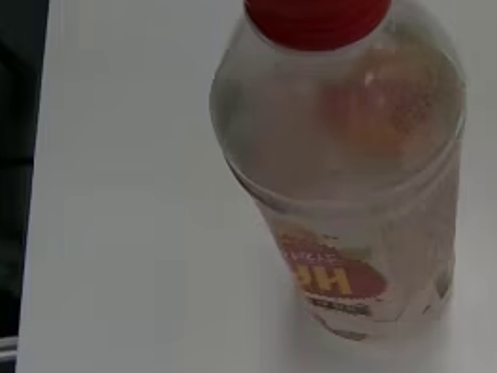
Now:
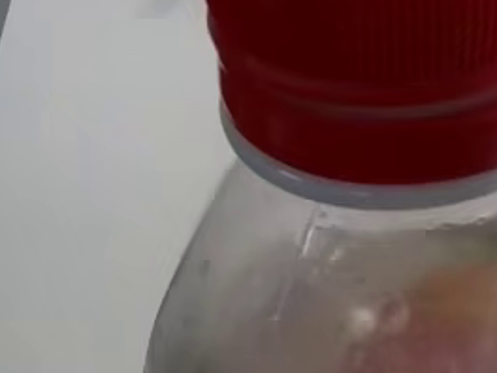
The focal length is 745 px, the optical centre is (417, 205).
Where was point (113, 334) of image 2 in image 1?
[184, 38]
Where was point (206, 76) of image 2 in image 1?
out of view
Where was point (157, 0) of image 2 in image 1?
out of view
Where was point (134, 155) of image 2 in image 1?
out of view
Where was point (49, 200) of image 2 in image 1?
out of view
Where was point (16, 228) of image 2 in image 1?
out of view
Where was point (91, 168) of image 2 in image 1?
out of view
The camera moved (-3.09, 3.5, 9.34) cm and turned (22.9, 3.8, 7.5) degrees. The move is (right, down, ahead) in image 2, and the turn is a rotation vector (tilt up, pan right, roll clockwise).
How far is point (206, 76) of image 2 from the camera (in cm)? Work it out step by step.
In image 1: out of view, so can't triangulate
Estimated depth ≈ 40.8 cm
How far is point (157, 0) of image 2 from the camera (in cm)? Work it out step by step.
In image 1: out of view, so can't triangulate
Estimated depth ≈ 47.4 cm
